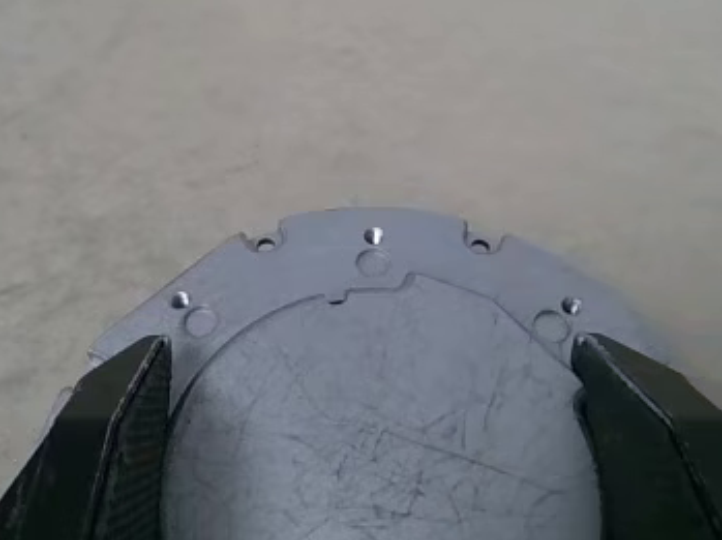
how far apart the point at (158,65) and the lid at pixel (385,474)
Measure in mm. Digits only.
122
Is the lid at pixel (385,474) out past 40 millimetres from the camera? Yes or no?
Yes.
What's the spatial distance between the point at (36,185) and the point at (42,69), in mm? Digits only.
37
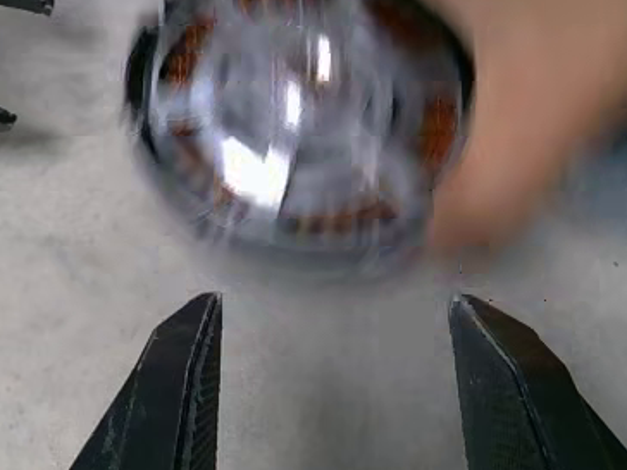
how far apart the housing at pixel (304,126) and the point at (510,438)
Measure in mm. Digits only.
74
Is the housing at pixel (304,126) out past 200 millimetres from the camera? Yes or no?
No.
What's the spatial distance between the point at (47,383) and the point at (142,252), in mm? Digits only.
38
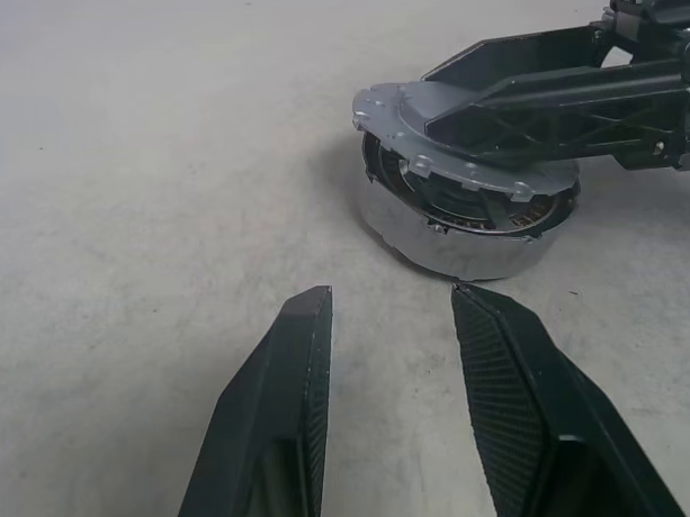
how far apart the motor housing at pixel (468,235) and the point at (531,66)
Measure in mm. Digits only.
80
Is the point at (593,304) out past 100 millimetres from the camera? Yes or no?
Yes.
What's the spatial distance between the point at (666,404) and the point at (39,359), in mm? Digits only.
194
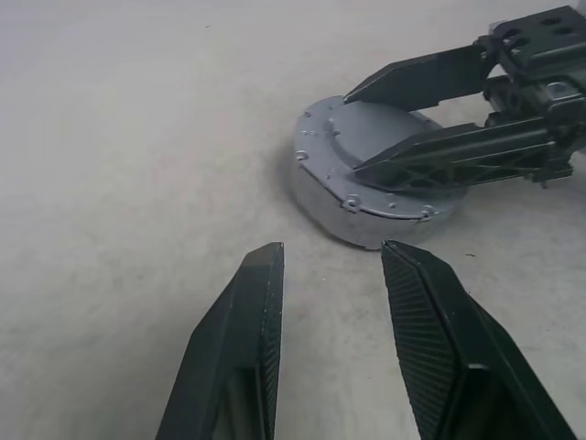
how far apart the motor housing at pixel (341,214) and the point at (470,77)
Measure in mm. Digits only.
96
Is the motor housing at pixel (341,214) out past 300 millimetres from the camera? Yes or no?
No.
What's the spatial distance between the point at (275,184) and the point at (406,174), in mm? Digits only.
71
